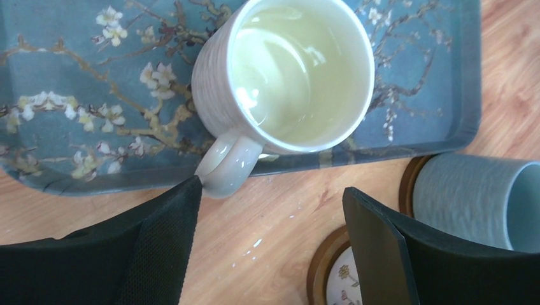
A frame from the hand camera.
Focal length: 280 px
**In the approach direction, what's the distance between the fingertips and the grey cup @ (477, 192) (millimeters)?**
Around 50 millimeters to go.

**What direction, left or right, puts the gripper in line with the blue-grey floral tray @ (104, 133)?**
The blue-grey floral tray @ (104, 133)? left.

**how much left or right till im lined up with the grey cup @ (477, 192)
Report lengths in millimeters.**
Probably 177 millimeters right.

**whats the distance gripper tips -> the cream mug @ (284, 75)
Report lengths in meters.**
0.094 meters, roughly.

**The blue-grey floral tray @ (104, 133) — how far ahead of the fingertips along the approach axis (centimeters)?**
About 4.5 centimeters.

